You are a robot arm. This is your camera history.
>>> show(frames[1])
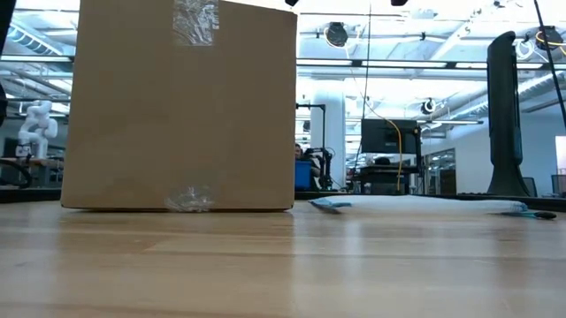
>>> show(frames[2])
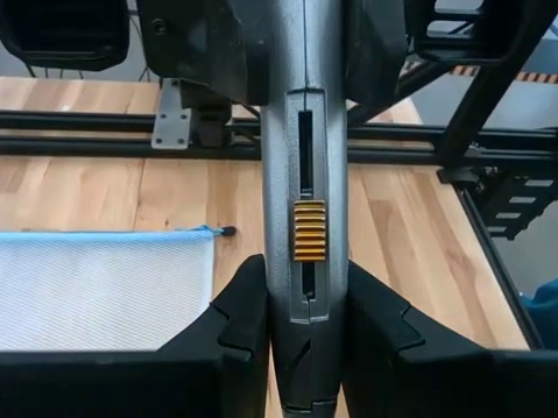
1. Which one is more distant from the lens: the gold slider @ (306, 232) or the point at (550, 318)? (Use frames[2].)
The point at (550, 318).
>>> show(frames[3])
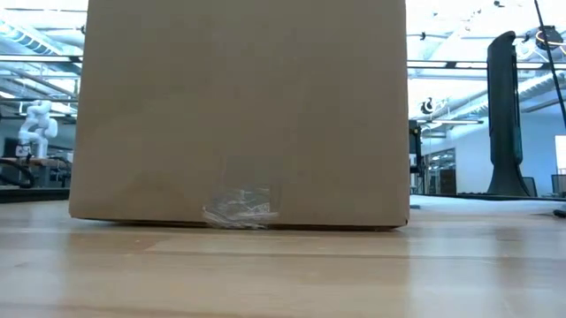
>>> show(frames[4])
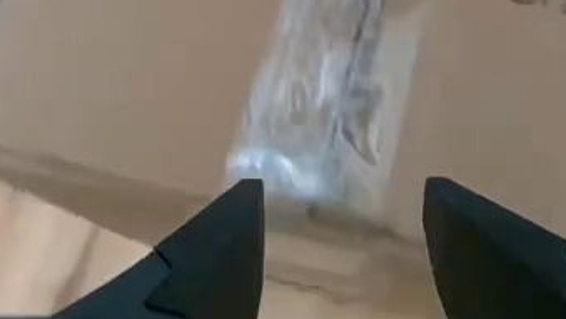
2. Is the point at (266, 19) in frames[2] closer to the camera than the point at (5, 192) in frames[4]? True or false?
True.
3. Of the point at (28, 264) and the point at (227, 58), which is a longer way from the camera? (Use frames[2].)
The point at (28, 264).
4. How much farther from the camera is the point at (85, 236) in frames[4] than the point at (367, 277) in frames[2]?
0.354 metres.
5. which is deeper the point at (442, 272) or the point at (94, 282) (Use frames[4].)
The point at (94, 282).
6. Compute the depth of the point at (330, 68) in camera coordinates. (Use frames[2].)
0.078 metres.
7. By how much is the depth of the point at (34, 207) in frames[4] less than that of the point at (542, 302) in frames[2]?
0.444 metres.
